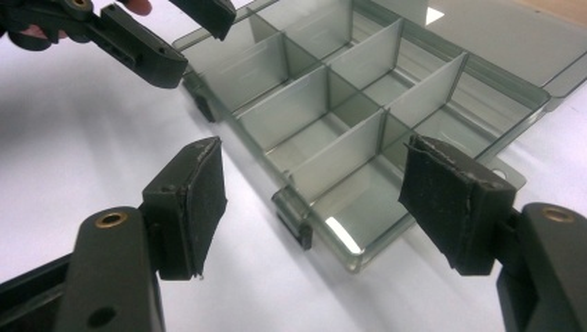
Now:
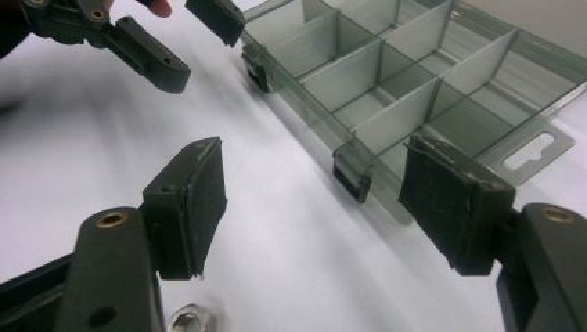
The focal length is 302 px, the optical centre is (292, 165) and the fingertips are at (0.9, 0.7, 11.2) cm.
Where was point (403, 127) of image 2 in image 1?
[355, 159]
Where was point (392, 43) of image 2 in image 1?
[337, 69]
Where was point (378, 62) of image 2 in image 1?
[327, 88]
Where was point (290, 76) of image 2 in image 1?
[226, 110]
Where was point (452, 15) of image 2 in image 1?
[404, 35]
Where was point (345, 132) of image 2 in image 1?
[279, 176]
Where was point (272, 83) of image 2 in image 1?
[216, 113]
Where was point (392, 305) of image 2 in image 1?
out of view
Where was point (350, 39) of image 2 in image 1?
[299, 62]
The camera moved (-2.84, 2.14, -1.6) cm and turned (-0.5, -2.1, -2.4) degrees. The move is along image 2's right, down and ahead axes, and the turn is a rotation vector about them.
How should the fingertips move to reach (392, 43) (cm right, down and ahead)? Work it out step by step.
Match in image 1: (337, 69)
Lens distortion: small
Without the rotation = (337, 69) rotated by (0.5, 2.1, 2.4) degrees = (353, 68)
Disparity in x = 353 - 392 = -39 px
Pixels from centre = 353 - 292 = 61 px
Depth = (focal length × move right - pixels from centre × move ahead) / disparity = (302 × (-2.84) - 61 × (-1.6)) / (-39) = (-857.68 - (-97.6)) / (-39) = -760.08 / (-39) = 19.5 cm
Right of the camera = (x - centre x) × depth / focal length = (392 - 292) × 19.5 / 302 = 6.5 cm
Down from the camera = (y - centre y) × depth / focal length = (43 - 165) × 19.5 / 302 = -7.9 cm
From the fingertips = (right, down, depth) - fingertips = (6.5, -7.9, 19.5) - (0.9, 0.7, 11.2) = (5.6, -8.6, 8.3) cm
Between the fingers? no
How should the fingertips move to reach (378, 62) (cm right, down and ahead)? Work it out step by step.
Match in image 1: (327, 88)
Lens distortion: small
Without the rotation = (327, 88) rotated by (0.5, 2.1, 2.4) degrees = (342, 87)
Disparity in x = 342 - 378 = -36 px
Pixels from centre = 342 - 292 = 50 px
Depth = (focal length × move right - pixels from centre × move ahead) / disparity = (302 × (-2.84) - 50 × (-1.6)) / (-36) = (-857.68 - (-80)) / (-36) = -777.68 / (-36) = 21.6 cm
Right of the camera = (x - centre x) × depth / focal length = (378 - 292) × 21.6 / 302 = 6.2 cm
Down from the camera = (y - centre y) × depth / focal length = (62 - 165) × 21.6 / 302 = -7.4 cm
From the fingertips = (right, down, depth) - fingertips = (6.2, -7.4, 21.6) - (0.9, 0.7, 11.2) = (5.3, -8.1, 10.4) cm
Between the fingers? no
